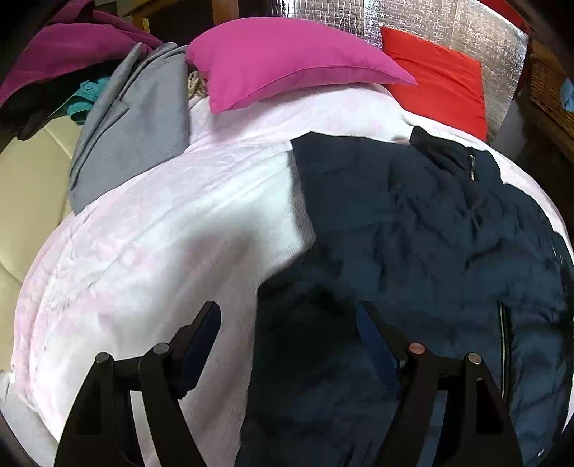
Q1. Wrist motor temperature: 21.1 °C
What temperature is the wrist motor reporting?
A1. The wrist motor is reporting 21.1 °C.

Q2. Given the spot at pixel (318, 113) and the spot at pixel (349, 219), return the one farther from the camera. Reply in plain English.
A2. Between the spot at pixel (318, 113) and the spot at pixel (349, 219), the more distant from the lens is the spot at pixel (318, 113).

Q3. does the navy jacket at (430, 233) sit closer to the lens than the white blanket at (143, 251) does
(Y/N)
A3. Y

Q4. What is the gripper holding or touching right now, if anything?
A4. Nothing that I can see.

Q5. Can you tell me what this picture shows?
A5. A dark navy garment is spread out on white bedding, with pink and red cushions and some other fabrics behind it and black gripper fingers in the foreground.

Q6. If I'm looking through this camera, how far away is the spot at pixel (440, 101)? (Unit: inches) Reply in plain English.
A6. From the lens, the spot at pixel (440, 101) is about 17.2 in away.

